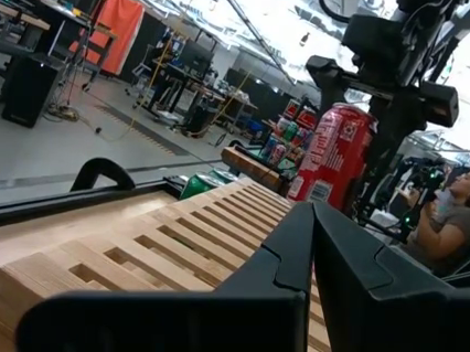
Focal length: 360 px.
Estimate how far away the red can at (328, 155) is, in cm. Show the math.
True size: about 6.4 cm
Edges: (309, 147), (363, 170)
Size in pixels = sqrt((363 - 309)^2 + (170 - 147)^2) = 59 px
Distance from the camera = focal length * true size / size in pixels = 360 * 6.4 / 59 = 39.1 cm
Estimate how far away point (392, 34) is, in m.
0.349
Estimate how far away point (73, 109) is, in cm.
398.6
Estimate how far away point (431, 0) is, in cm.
35.8
